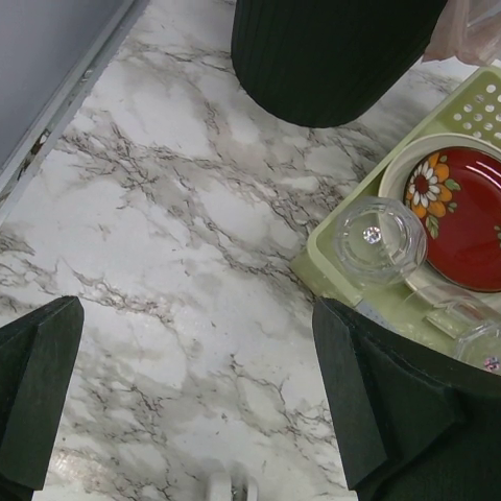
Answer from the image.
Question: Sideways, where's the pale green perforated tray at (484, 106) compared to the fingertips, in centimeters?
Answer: right 29.4

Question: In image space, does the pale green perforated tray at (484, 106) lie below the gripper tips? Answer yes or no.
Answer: No.

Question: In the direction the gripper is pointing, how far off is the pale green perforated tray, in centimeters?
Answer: 31.7

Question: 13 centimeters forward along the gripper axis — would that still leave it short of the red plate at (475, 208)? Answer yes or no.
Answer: Yes.

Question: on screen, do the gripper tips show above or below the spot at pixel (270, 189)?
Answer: Below.

